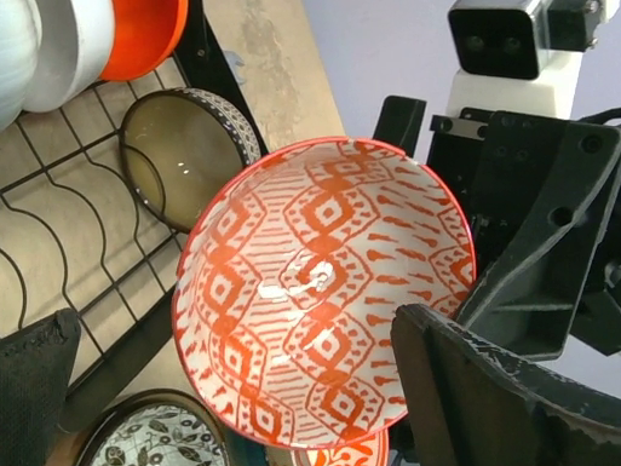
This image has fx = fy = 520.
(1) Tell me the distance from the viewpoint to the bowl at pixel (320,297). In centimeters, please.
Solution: 20.8 centimeters, roughly.
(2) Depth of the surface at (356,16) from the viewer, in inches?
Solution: It's roughly 28.8 inches from the lens.
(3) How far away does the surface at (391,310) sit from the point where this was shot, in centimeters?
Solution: 20.7 centimeters or so.
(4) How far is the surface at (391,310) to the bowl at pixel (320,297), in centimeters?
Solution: That's roughly 2.8 centimeters.
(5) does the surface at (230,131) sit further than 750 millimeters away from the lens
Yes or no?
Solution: no
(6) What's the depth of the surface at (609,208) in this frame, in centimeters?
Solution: The camera is 22.6 centimeters from the surface at (609,208).
